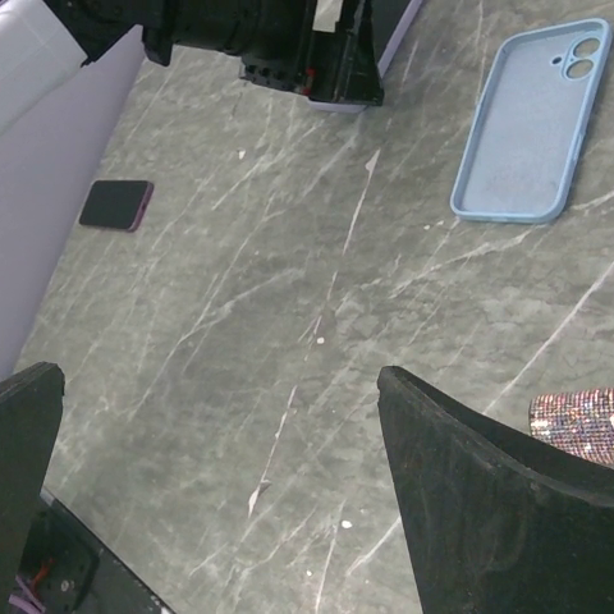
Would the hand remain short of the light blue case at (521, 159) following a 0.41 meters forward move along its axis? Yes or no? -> No
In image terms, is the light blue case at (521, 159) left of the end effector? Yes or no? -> No
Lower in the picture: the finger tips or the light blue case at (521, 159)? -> The finger tips
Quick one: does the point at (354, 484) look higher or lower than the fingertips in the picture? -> Lower
